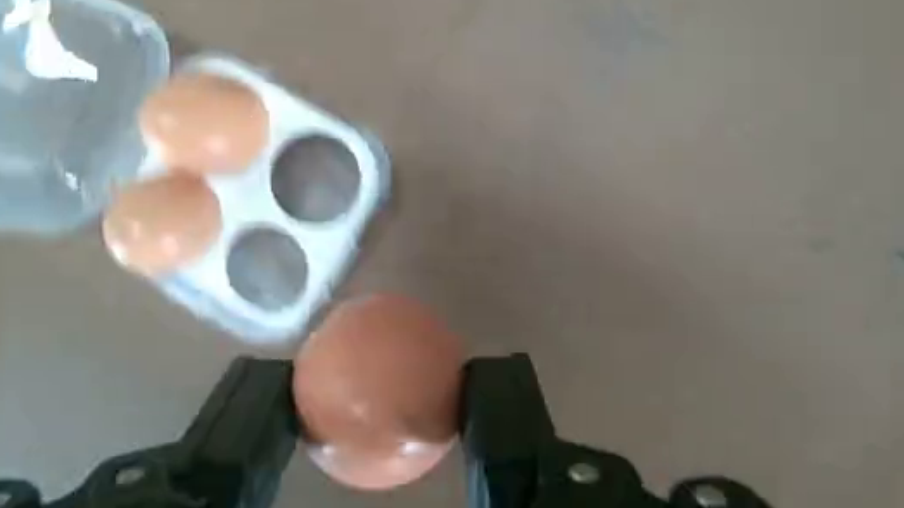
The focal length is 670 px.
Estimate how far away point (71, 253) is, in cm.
33.7
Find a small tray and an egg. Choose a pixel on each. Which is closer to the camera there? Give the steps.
Small tray: pixel (343, 204), depth ≈ 30.9 cm
Egg: pixel (379, 386), depth ≈ 12.3 cm
Depths: 12.3 < 30.9
Answer: egg
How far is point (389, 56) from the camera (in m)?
0.303
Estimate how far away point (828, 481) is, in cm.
29.3
